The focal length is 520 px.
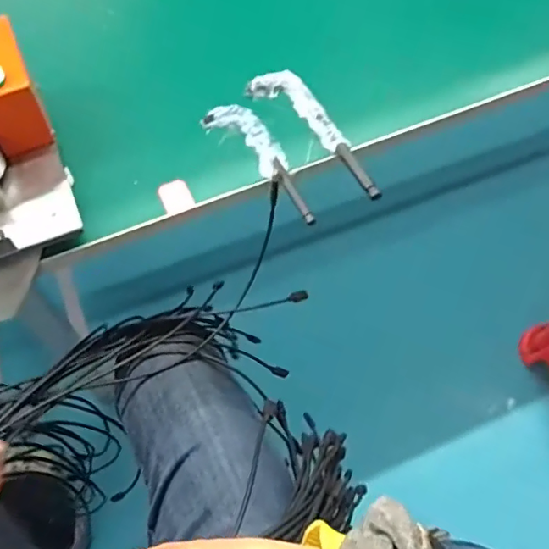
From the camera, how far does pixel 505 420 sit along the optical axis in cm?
131.5

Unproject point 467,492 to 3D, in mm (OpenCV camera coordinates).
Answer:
(460, 532, 1336)

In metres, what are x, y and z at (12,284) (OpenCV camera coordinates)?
(-0.225, 0.009, 0.420)

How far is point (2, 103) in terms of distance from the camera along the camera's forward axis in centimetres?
40.6

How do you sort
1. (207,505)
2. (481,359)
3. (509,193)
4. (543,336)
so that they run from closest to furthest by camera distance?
(207,505)
(543,336)
(509,193)
(481,359)

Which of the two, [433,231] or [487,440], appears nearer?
[487,440]

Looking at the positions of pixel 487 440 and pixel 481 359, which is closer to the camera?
pixel 487 440

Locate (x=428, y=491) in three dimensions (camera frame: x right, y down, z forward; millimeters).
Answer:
(376, 545, 1362)

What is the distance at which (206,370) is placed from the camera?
0.53m

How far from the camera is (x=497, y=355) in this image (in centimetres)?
179.0

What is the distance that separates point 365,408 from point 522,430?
60.5 cm

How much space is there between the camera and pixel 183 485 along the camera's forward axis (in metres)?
0.48

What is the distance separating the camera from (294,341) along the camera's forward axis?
177.8 cm

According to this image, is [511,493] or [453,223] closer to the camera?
[511,493]

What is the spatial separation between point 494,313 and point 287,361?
0.68 metres

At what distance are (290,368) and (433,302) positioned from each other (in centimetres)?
51.8

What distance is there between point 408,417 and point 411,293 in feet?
1.43

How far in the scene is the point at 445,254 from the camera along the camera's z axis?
1.69m

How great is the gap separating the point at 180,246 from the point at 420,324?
936 mm

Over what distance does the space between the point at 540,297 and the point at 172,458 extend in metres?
1.55

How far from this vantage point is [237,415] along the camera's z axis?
50.0 centimetres

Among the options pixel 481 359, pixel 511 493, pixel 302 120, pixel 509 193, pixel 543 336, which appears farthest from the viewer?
pixel 481 359

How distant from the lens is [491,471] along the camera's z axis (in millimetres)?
1324
